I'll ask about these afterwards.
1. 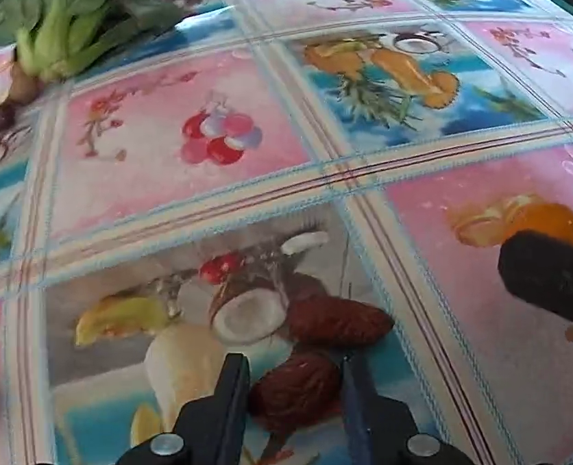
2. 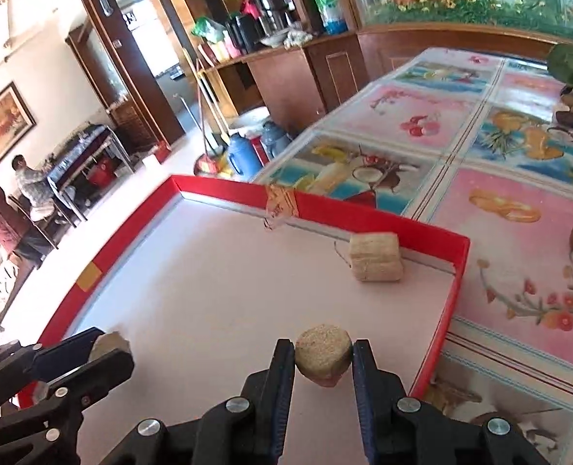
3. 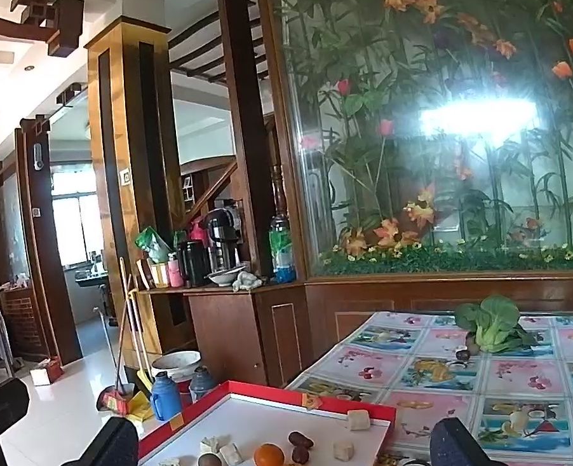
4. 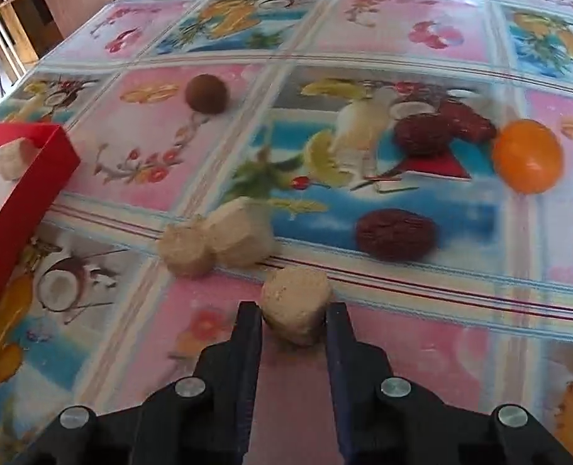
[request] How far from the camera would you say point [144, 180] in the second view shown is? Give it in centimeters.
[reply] The camera is 289 centimeters from point [144, 180] in the second view shown.
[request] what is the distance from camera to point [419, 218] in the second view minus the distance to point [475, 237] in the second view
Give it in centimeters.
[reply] Looks like 3 centimeters.
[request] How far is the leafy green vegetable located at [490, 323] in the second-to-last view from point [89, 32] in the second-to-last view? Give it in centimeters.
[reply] Around 302 centimeters, point to point.
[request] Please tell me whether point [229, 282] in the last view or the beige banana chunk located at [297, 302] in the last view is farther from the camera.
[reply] Point [229, 282] in the last view lies farther out.
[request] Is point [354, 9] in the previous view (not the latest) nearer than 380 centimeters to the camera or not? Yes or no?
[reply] yes
